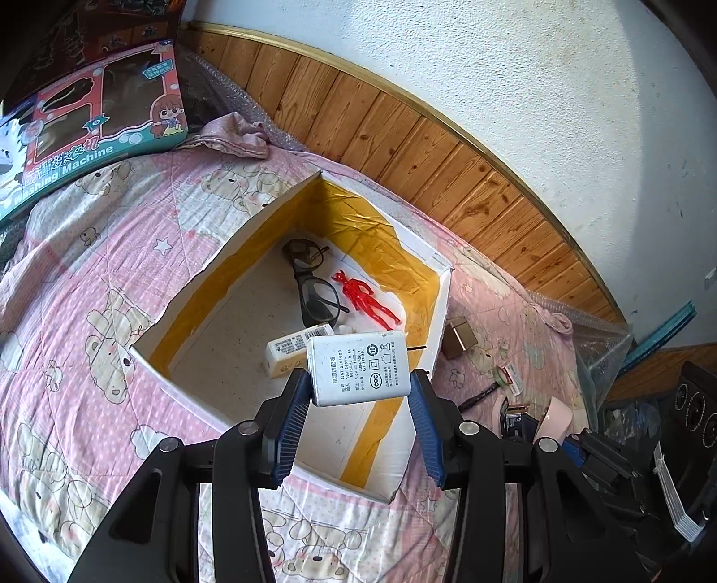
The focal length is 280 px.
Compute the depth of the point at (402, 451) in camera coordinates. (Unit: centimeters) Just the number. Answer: 20.7
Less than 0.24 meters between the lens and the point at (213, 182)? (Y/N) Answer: N.
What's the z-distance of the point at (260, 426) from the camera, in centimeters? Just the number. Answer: 8.0
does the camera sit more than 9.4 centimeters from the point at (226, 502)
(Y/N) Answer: N.
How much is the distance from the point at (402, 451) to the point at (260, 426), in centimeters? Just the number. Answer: 16.9
